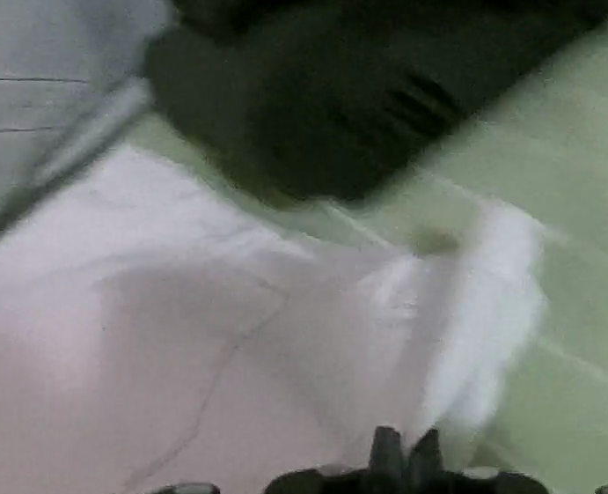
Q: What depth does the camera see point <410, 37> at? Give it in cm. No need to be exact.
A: 26
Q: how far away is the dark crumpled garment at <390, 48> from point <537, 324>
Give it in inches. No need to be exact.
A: 5
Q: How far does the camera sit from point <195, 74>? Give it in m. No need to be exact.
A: 0.30
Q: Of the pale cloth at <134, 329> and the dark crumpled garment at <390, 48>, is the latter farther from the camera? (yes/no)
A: No.
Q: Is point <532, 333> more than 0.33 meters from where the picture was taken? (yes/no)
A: No.
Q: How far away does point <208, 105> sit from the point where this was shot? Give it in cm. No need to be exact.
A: 27
